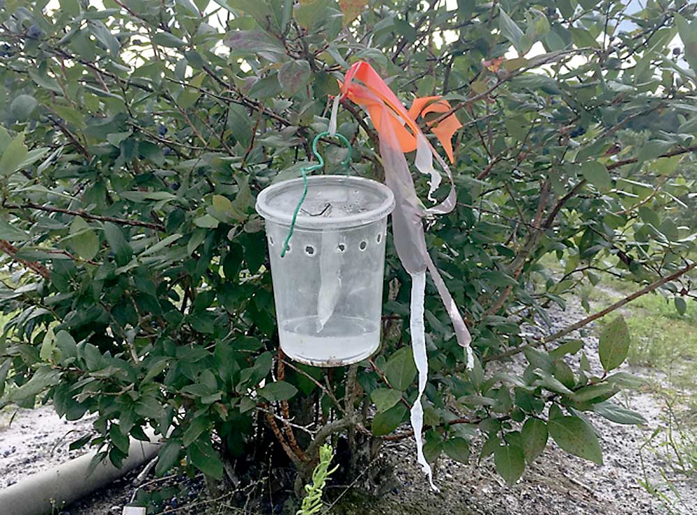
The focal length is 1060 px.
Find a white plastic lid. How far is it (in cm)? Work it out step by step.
Location: (326, 201)
Edges: (256, 204), (393, 200)
Apparent size = sqrt((393 - 256)^2 + (204 - 200)^2) = 137 px
True size: about 12.1 cm
Depth = focal length * true size / apparent size = 1060 * 12.1 / 137 = 93.6 cm
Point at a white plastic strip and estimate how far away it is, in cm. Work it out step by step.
Location: (419, 365)
Edges: (417, 273), (434, 490)
Apparent size = sqrt((434 - 417)^2 + (490 - 273)^2) = 218 px
True size: about 18.3 cm
Depth = focal length * true size / apparent size = 1060 * 18.3 / 218 = 89.0 cm
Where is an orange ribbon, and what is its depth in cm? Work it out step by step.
Location: (398, 109)
Edges: (345, 78), (451, 139)
Apparent size = sqrt((451 - 345)^2 + (139 - 78)^2) = 122 px
True size: about 10.4 cm
Depth = focal length * true size / apparent size = 1060 * 10.4 / 122 = 90.4 cm
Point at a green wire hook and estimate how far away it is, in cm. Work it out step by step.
Location: (304, 179)
Edges: (281, 256), (336, 133)
Apparent size = sqrt((336 - 281)^2 + (256 - 133)^2) = 135 px
True size: about 11.5 cm
Depth = focal length * true size / apparent size = 1060 * 11.5 / 135 = 90.3 cm
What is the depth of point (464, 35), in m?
1.182
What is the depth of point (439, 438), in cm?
114.9
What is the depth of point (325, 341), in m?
0.949
